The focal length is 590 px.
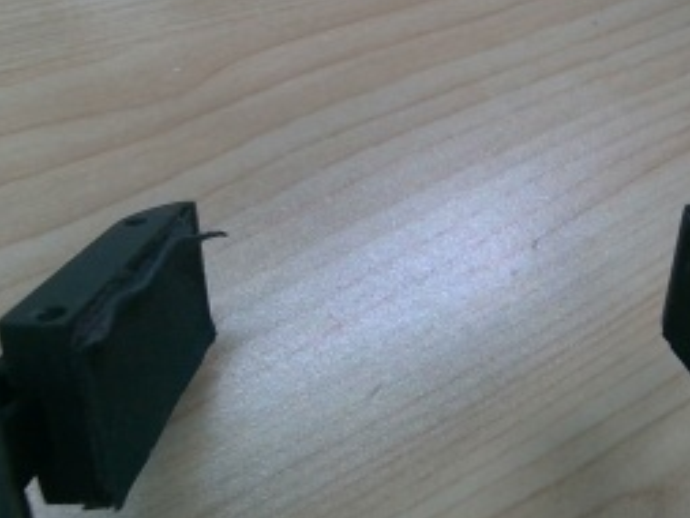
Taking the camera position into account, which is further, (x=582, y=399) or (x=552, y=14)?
(x=552, y=14)

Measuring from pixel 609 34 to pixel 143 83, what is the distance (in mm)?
132

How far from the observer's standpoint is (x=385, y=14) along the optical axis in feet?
0.528

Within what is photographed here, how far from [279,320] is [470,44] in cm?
9.5

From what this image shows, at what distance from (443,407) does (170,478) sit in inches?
1.96

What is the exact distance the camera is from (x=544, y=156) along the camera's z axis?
144mm

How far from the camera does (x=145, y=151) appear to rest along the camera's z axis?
132 millimetres

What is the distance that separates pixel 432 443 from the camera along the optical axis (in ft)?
0.361

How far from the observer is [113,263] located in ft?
0.255

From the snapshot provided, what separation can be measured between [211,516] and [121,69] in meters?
0.100

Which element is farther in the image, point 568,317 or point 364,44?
point 364,44

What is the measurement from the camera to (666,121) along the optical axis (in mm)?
156

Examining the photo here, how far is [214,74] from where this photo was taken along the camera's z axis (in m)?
0.144

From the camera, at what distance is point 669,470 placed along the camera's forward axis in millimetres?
112

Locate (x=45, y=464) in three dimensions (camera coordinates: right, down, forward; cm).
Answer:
(-3.4, 2.3, 7.1)

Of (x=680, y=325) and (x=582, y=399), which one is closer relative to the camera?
(x=680, y=325)

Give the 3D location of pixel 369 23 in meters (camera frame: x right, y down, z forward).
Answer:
(0.007, -0.064, 0.159)

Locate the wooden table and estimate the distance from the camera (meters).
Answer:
(396,83), 0.150 meters
